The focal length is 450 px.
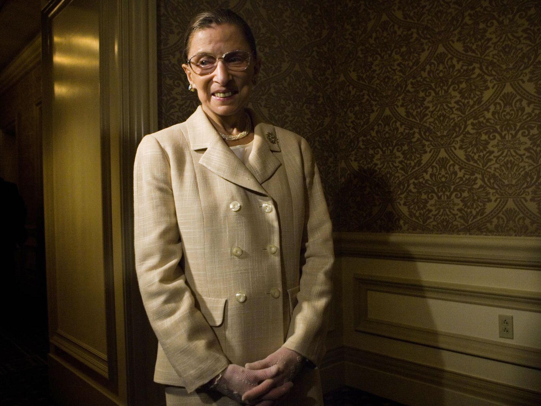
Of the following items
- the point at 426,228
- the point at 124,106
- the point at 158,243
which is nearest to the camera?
the point at 158,243

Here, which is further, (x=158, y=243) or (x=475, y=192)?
(x=475, y=192)

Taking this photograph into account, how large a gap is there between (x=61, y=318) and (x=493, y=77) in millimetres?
2153

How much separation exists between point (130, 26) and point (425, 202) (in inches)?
52.0

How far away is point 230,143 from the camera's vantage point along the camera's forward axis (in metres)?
1.07

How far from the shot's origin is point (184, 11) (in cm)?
170

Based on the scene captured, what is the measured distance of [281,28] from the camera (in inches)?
80.1

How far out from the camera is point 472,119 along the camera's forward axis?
1713mm

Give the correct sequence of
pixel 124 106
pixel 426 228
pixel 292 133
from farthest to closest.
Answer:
pixel 426 228
pixel 124 106
pixel 292 133

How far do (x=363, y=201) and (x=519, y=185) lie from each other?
69cm

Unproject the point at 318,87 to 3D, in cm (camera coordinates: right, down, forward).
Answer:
(24, -56, 216)

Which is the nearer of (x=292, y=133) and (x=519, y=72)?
(x=292, y=133)

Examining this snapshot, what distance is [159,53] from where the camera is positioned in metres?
1.62

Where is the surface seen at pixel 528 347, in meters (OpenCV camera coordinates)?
(0.94, 0.53, 1.57)

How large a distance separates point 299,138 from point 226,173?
0.93 ft

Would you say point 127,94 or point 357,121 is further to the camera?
point 357,121

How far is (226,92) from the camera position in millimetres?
1009

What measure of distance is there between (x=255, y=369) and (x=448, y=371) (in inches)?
47.7

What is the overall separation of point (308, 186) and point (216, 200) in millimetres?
262

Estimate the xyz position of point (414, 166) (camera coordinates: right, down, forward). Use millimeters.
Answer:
(622, -159, 1898)

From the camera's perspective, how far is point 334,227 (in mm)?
2215

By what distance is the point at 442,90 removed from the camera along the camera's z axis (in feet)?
5.90

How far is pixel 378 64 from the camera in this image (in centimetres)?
202
